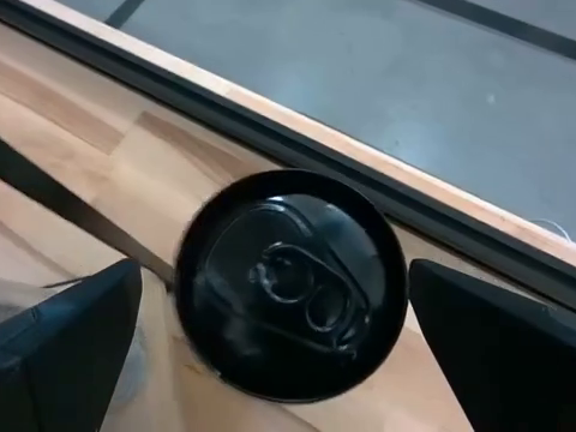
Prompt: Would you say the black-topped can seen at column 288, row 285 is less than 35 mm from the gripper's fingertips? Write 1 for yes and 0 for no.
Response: 1

